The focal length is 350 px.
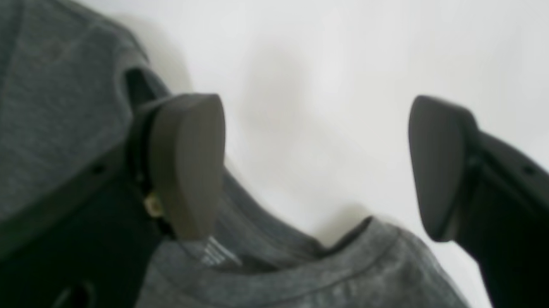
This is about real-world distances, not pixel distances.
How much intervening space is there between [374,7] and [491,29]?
73 millimetres

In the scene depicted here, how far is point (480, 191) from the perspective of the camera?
0.074m

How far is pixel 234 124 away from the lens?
8.38 inches

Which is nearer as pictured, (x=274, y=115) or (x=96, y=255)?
(x=96, y=255)

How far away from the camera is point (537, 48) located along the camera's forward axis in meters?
0.190

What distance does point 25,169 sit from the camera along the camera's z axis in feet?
0.677

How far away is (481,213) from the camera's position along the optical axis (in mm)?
74

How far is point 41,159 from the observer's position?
0.205 meters

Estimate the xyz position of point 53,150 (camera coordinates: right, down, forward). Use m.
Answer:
(-0.120, -0.002, 0.205)

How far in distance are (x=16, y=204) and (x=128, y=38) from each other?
109 mm

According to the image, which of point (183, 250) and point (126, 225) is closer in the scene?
point (126, 225)

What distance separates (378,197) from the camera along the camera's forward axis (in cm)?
20.0

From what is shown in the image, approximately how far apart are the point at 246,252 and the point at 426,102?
0.443ft

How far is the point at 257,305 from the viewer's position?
182 mm

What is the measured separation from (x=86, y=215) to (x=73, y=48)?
175 mm

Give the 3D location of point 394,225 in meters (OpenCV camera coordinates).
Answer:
(0.070, 0.042, 0.198)

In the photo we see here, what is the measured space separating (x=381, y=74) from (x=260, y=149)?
0.086 metres

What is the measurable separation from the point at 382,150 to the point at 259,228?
8.4 centimetres

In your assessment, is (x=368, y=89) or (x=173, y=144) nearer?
(x=173, y=144)

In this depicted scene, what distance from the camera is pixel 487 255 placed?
0.073 m

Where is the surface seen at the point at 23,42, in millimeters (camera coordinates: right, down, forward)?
(-144, -65, 215)
